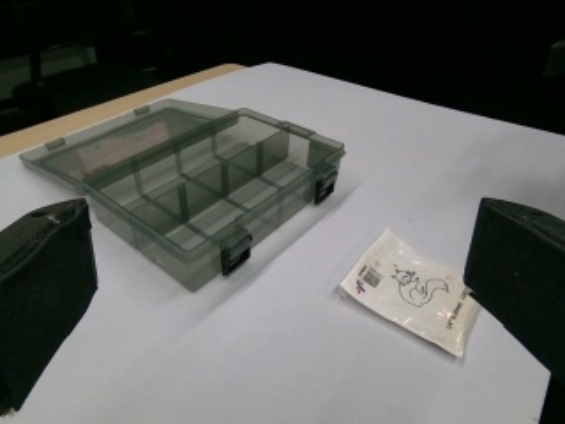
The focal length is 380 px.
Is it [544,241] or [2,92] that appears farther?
[2,92]

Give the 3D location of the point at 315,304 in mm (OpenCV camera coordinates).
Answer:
(22, 63, 265)

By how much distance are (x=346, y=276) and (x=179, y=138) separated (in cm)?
20.7

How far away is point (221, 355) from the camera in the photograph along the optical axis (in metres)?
0.23

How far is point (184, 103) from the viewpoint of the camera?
1.577 ft

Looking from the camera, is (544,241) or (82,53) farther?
(82,53)

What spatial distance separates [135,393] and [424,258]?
0.742 ft

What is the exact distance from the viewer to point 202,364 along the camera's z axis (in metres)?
0.22

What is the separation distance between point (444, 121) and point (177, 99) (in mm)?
353

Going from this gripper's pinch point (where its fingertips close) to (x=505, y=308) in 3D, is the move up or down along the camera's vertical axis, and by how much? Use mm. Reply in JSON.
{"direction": "down", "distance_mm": 18}

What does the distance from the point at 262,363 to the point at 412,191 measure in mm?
235

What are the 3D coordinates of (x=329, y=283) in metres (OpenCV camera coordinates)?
(0.033, 0.052, 0.280)

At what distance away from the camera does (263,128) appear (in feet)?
1.35

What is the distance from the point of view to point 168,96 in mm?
539

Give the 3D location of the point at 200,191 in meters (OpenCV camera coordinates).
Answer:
(-0.070, -0.017, 0.320)

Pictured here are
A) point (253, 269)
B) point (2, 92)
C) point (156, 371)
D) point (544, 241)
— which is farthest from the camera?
point (2, 92)

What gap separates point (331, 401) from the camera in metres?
0.21

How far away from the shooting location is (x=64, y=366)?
8.43 inches

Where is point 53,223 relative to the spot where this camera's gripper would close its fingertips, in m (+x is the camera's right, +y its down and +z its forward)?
(-0.044, 0.000, -0.044)

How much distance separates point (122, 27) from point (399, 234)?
162.2 centimetres

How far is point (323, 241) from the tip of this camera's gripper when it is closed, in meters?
0.21

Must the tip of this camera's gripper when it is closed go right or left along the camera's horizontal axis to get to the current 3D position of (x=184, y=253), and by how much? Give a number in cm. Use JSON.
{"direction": "left", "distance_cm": 6.5}

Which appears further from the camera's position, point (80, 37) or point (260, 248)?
point (80, 37)

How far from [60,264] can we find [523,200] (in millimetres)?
416

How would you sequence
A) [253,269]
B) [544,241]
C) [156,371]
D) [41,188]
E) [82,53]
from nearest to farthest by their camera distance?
[544,241] → [156,371] → [253,269] → [41,188] → [82,53]

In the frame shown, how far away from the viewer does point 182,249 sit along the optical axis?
241mm

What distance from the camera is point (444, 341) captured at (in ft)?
0.80
